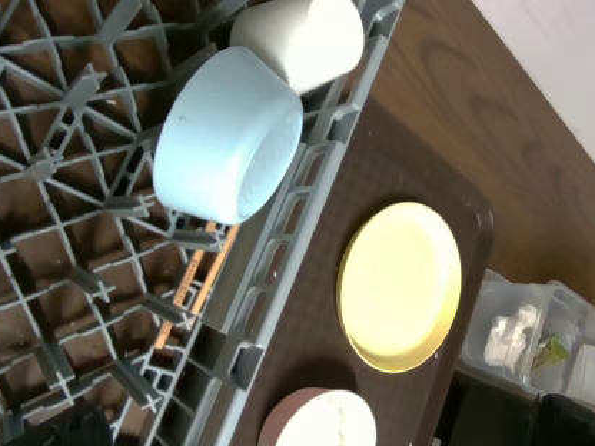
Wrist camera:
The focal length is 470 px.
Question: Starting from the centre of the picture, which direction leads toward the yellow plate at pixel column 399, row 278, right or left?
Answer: right

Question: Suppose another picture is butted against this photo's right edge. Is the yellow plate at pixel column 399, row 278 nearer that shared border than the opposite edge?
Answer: yes

